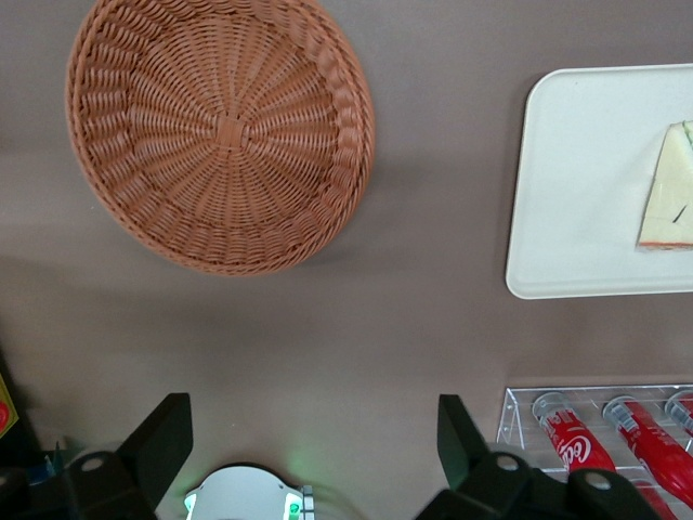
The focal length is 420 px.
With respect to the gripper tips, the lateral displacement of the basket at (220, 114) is 0.120 m to the left.
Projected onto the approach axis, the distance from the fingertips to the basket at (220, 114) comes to 0.302 m.
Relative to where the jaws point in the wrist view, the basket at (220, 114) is 0.162 m up.
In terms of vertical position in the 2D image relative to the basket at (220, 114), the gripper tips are further down.
